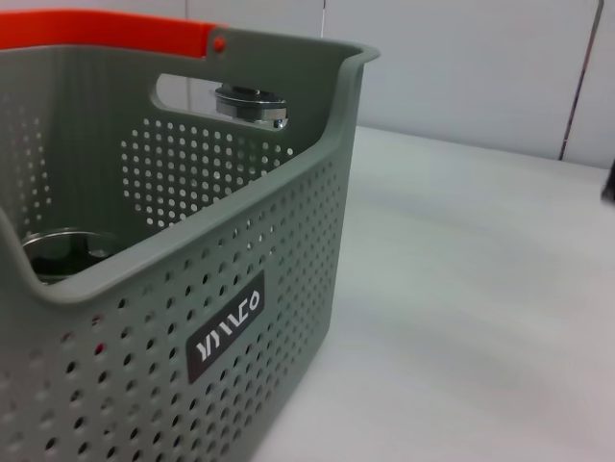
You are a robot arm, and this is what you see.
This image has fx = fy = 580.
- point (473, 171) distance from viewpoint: 74.2 centimeters
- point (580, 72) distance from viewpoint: 77.2 centimeters
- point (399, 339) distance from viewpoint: 40.6 centimeters
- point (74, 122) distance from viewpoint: 43.3 centimeters
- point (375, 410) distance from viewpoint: 34.2 centimeters
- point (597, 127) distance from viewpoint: 78.8 centimeters
